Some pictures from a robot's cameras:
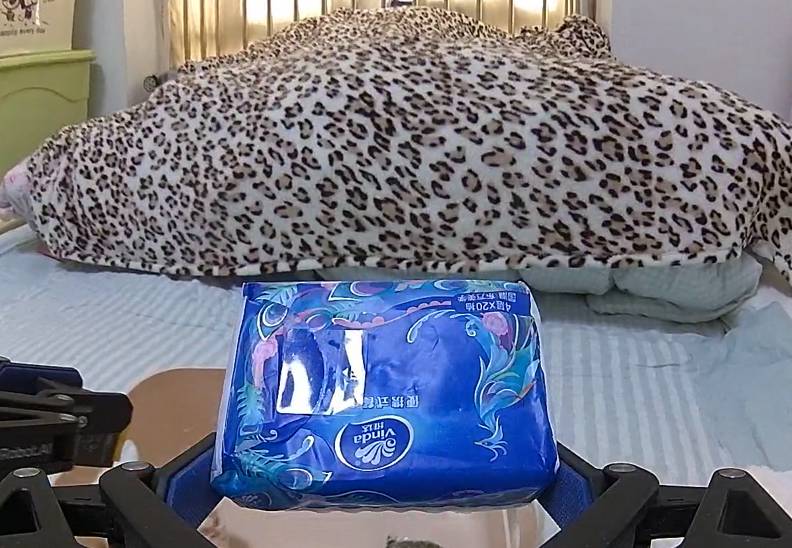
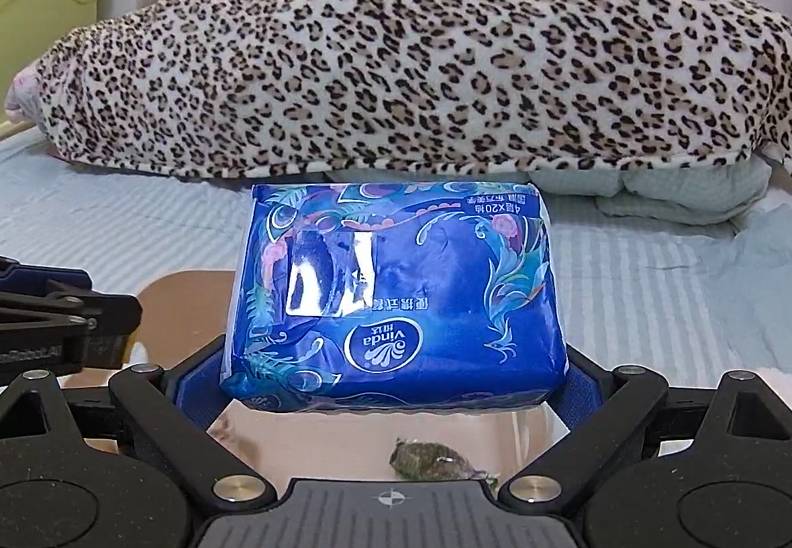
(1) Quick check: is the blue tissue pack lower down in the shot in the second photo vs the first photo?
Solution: No.
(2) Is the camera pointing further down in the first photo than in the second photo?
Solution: No.
